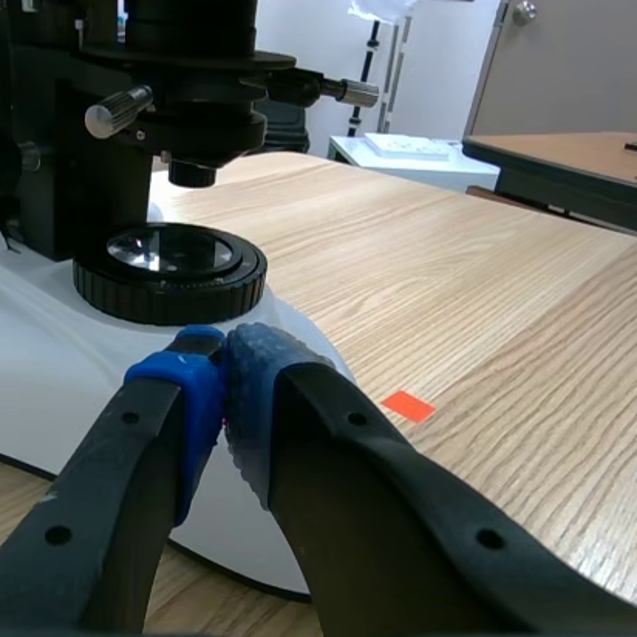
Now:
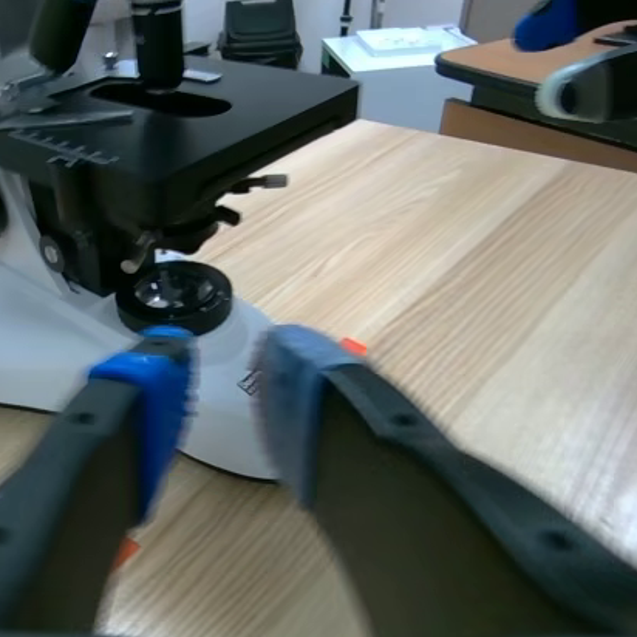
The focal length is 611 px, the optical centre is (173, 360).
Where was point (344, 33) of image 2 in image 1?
[351, 134]
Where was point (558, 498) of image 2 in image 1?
out of view
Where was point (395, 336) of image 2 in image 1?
[470, 397]
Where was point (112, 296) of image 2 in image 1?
[69, 261]
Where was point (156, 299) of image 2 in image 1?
[142, 259]
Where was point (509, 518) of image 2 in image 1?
on the gripper
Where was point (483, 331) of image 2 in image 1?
[595, 404]
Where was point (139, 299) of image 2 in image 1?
[115, 256]
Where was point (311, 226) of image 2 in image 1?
[343, 262]
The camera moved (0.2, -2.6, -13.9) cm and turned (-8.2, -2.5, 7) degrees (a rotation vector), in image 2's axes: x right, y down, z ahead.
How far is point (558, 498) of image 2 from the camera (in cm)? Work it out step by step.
Match in image 1: out of view, so can't triangulate
Depth ≈ 30.9 cm
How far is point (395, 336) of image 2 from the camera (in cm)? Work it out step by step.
Match in image 1: (470, 397)
Lens distortion: small
Corrected for the turn = (470, 397) rotated by (8.2, 2.5, -7) degrees = (503, 270)
Disparity in x = 503 − 395 = 108 px
Pixels from centre = 503 − 173 = 330 px
Depth = (focal length × move right − pixels from centre × move ahead) ÷ disparity = (611 × 0.2 − 330 × (-13.9)) ÷ 108 = (122.2 − (-4587)) ÷ 108 = 4709.2 ÷ 108 = 43.6 cm
